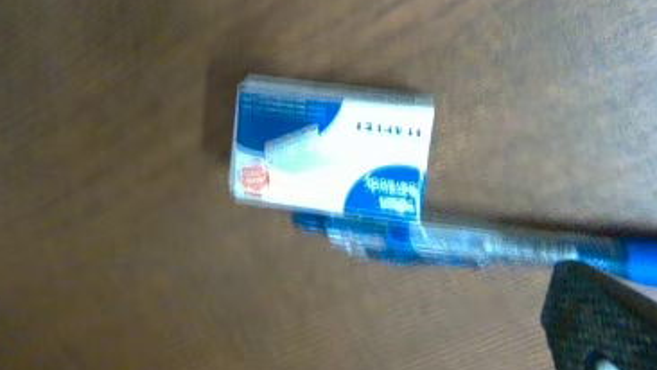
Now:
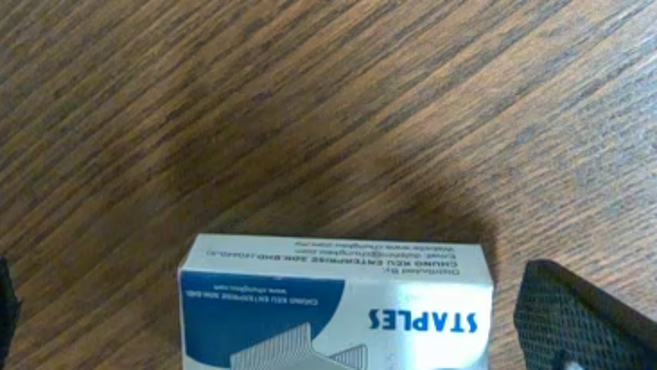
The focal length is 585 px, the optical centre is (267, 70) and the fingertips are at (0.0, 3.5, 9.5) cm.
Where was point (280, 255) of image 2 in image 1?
[303, 88]
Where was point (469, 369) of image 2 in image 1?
[416, 166]
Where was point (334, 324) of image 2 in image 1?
[333, 127]
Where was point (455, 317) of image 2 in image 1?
[408, 130]
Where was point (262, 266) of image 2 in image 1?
[291, 91]
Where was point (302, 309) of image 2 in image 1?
[314, 116]
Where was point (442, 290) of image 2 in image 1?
[404, 110]
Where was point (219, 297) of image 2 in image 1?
[263, 109]
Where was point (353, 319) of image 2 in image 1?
[345, 126]
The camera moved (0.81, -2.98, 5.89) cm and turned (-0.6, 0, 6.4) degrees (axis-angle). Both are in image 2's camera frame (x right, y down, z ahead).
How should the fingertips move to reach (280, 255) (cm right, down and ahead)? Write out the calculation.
Match in image 1: (303, 88)
Lens distortion: small
With the camera's turn undone = (303, 88) rotated by (0.6, 0, -6.4) degrees = (304, 78)
Disparity in y = 78 - 255 = -177 px
Pixels from centre = 78 - 70 = 8 px
Depth = (focal length × move down - pixels from centre × move ahead) / disparity = (585 × (-2.98) - 8 × 5.89) / (-177) = (-1743.3 - 47.12) / (-177) = -1790.42 / (-177) = 10.1 cm
Right of the camera = (x - centre x) × depth / focal length = (280 - 267) × 10.1 / 585 = 0.2 cm
Down from the camera = (y - centre y) × depth / focal length = (255 - 70) × 10.1 / 585 = 3.2 cm
From the fingertips = (right, down, depth) - fingertips = (0.2, 3.2, 10.1) - (0.0, 3.5, 9.5) = (0.2, -0.3, 0.6) cm
Would closing now pinch that exact spot? maybe
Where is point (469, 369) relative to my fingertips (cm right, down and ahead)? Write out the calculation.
Match in image 1: (416, 166)
Lens distortion: small
With the camera's turn undone = (416, 166) rotated by (0.6, 0, -6.4) degrees = (425, 143)
Disparity in y = 143 - 369 = -226 px
Pixels from centre = 143 - 70 = 73 px
Depth = (focal length × move down - pixels from centre × move ahead) / disparity = (585 × (-2.98) - 73 × 5.89) / (-226) = (-1743.3 - 429.97) / (-226) = -2173.27 / (-226) = 9.6 cm
Right of the camera = (x - centre x) × depth / focal length = (469 - 267) × 9.6 / 585 = 3.3 cm
Down from the camera = (y - centre y) × depth / focal length = (369 - 70) × 9.6 / 585 = 4.9 cm
From the fingertips = (right, down, depth) - fingertips = (3.3, 4.9, 9.6) - (0.0, 3.5, 9.5) = (3.3, 1.4, 0.1) cm
Would closing now pinch that exact spot? maybe
